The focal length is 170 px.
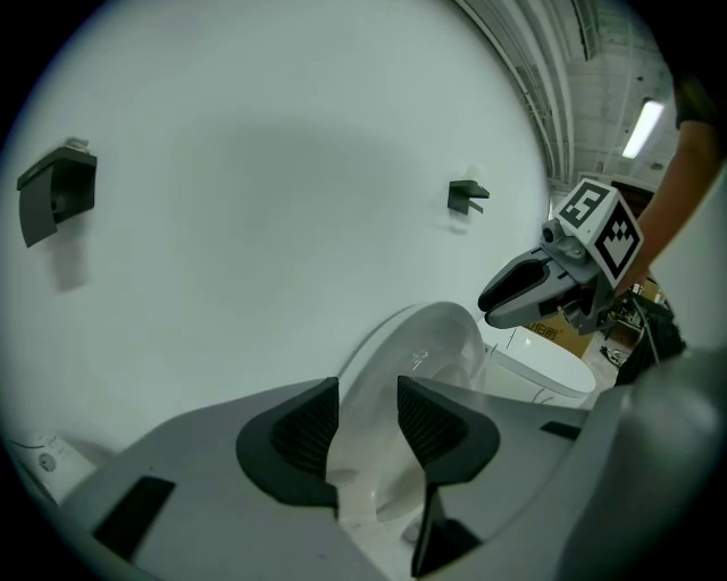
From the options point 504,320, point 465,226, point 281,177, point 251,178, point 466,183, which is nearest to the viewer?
point 504,320

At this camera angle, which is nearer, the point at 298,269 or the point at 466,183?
the point at 298,269

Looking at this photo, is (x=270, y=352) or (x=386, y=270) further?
(x=386, y=270)

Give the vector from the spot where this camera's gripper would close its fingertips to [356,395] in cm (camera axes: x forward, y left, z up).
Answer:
(3.3, 1.8, -4.0)

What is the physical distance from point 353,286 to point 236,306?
0.927 feet

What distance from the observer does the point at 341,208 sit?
14.32 inches

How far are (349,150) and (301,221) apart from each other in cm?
19.7

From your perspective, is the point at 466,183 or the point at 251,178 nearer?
the point at 251,178

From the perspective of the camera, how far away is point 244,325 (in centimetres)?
33.0

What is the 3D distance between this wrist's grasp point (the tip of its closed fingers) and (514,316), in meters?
0.147

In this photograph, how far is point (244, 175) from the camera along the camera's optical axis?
0.780 feet

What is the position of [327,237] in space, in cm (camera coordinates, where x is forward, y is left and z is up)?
(37.2, 8.7, 12.5)

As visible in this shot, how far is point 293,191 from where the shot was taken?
297 mm

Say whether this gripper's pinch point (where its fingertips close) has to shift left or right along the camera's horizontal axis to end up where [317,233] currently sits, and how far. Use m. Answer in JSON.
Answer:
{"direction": "left", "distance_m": 0.115}

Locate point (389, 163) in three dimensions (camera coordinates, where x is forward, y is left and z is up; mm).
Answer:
(382, -58, 334)

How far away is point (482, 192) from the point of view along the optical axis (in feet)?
1.696

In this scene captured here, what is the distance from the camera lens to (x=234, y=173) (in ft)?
0.742

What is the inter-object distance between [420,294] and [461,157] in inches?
22.49

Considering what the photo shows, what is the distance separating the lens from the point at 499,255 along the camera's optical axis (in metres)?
1.009

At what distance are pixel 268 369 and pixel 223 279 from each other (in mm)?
254

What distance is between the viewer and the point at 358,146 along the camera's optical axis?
326mm

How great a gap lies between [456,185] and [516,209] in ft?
3.334

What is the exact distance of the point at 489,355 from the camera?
0.643 metres

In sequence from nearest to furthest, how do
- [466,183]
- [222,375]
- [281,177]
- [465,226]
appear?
[281,177] → [222,375] → [466,183] → [465,226]

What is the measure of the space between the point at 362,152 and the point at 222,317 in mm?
481

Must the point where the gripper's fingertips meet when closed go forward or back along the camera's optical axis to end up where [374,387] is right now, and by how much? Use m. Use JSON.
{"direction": "forward", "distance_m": 0.045}

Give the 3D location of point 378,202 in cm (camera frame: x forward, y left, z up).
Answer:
(40.8, -3.1, 23.1)
